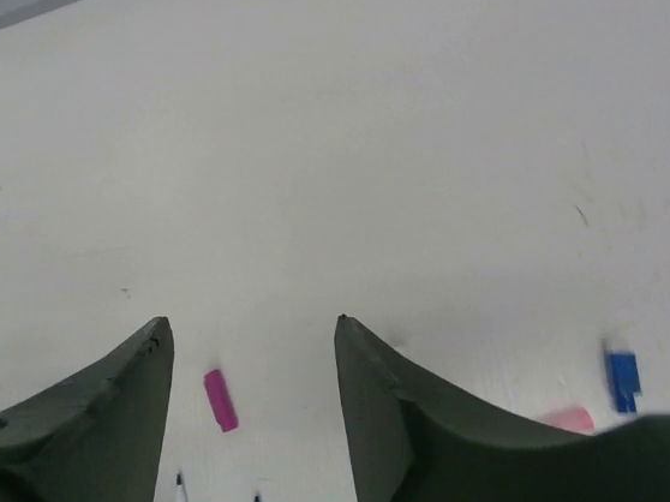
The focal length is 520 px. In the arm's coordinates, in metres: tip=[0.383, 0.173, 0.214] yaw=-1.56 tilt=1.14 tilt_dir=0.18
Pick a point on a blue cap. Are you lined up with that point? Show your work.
Blue cap: at (621, 362)
Spot straight below the gripper: (367, 361)
Gap right in the image ≈ 0.139 m
Gap up in the image ≈ -0.005 m
Image right, in the arm's axes = (cos(yaw), sin(yaw)) = (cos(-1.56), sin(-1.56)) = (0.011, -1.000)
Image up, in the arm's axes = (-sin(yaw), cos(yaw)) = (1.000, 0.011)
Move = gap right × image right + gap up × image up = 0.139 × (0.011, -1.000) + (-0.005) × (1.000, 0.011) = (-0.003, -0.139) m
Target = tip + move = (0.383, 0.173) + (-0.003, -0.139) = (0.380, 0.034) m
Distance to move = √((-0.003)² + (-0.139)²) = 0.139 m
Lined up (within 0.02 m)? 0.139 ≥ 0.02, so no
